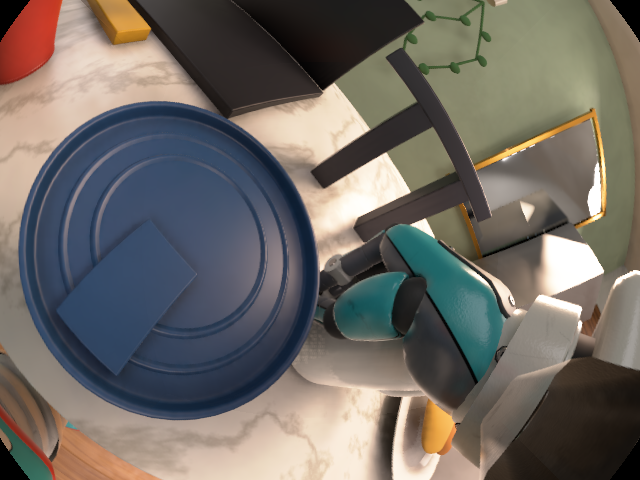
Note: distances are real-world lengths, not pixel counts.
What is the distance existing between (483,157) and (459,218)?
0.512 m

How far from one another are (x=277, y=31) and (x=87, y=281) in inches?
17.53

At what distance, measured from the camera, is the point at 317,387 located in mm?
147

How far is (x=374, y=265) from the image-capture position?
4.08 inches

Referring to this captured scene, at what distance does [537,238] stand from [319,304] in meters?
1.965

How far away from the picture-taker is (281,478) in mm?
91

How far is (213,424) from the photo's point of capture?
86 millimetres

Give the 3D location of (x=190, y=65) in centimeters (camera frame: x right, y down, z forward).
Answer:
(-11.9, -16.0, 14.0)

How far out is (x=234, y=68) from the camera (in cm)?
17.9

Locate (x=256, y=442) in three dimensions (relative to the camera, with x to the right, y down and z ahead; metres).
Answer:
(-0.039, 0.125, 0.097)

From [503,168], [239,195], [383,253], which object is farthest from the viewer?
[503,168]

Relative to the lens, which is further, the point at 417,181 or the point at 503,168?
the point at 417,181

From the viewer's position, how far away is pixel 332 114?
1.136 ft

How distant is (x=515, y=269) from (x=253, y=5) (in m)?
1.873

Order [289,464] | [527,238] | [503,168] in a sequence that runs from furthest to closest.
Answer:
[527,238], [503,168], [289,464]

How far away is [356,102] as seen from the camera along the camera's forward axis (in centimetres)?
129.4

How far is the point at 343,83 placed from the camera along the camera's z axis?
4.060ft

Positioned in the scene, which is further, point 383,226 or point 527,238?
point 527,238

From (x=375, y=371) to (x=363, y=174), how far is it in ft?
0.985

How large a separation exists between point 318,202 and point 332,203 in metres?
0.024

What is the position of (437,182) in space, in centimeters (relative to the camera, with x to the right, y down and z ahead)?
(11.9, -5.8, 20.4)

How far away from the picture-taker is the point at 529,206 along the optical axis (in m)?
1.102

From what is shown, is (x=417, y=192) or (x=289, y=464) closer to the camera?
(x=289, y=464)
